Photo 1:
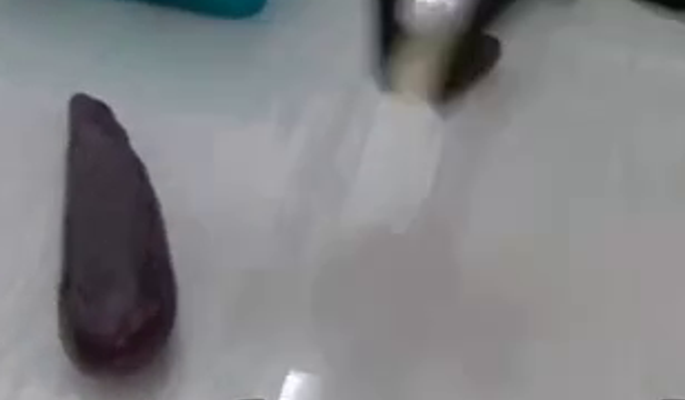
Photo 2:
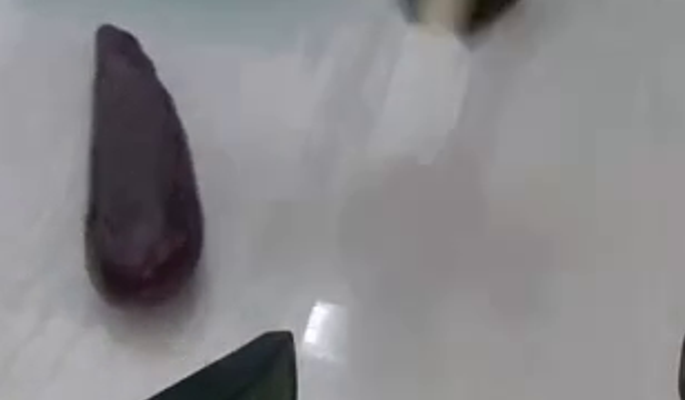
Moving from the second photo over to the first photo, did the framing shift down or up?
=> up
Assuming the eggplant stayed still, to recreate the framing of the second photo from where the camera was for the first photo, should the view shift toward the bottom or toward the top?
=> toward the bottom
